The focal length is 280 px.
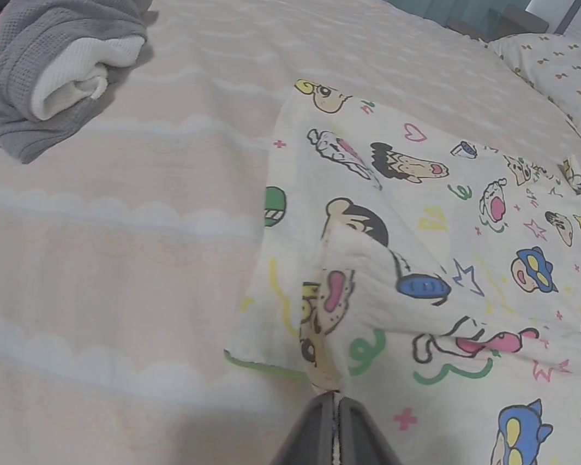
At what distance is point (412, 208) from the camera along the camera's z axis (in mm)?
163

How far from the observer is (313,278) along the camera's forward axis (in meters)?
0.126

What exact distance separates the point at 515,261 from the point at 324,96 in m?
0.196

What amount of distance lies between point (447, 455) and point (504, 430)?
0.029 m

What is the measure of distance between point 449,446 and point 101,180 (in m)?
0.218

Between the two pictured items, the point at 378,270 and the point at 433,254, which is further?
the point at 433,254

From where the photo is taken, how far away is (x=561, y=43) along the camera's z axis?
2.137ft

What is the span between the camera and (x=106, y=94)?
0.696 feet

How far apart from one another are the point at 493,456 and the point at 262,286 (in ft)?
0.407

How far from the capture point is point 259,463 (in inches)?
3.32

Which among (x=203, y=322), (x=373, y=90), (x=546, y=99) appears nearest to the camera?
(x=203, y=322)

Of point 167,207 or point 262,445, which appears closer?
point 262,445

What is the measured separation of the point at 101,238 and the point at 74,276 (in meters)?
0.024

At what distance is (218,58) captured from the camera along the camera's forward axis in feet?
0.879

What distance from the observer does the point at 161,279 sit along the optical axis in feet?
0.406

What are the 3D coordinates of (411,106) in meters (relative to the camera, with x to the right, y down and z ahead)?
(0.126, -0.138, 0.275)

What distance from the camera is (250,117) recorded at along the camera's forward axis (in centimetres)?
20.5

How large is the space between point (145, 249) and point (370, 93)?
258 mm

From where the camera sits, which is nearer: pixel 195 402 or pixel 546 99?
pixel 195 402

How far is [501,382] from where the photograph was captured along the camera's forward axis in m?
0.089

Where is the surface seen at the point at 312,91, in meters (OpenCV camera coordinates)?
(0.015, -0.113, 0.215)

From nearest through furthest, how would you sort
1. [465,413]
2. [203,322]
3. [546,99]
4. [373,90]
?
[465,413], [203,322], [373,90], [546,99]

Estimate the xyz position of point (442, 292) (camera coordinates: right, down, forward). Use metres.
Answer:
(0.061, 0.024, 0.103)
